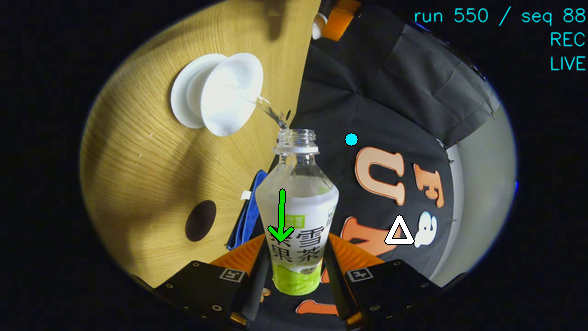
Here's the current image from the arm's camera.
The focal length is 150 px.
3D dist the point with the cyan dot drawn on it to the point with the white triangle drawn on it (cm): 52
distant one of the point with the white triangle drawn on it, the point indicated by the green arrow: point with the white triangle drawn on it
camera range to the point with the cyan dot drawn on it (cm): 63
